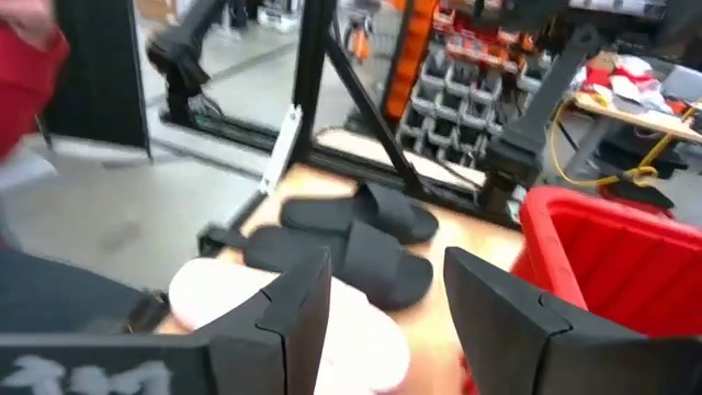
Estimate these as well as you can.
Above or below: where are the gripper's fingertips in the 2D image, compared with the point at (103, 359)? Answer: Above
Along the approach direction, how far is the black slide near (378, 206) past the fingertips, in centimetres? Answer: 36.1 centimetres
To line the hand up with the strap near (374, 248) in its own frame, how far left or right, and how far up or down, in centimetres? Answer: 1.5 centimetres to the right / 15.0 centimetres down
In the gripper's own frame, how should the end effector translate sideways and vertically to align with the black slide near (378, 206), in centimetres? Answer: 2.5 centimetres to the right / 12.6 centimetres down
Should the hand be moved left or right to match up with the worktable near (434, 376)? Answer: Right
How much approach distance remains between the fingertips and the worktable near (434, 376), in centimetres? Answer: 18.7 centimetres
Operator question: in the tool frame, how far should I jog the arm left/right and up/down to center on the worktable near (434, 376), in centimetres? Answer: 7.5 centimetres to the right / 24.9 centimetres down
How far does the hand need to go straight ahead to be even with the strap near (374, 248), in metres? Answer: 0.285 metres
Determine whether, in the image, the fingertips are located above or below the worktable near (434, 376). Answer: Above
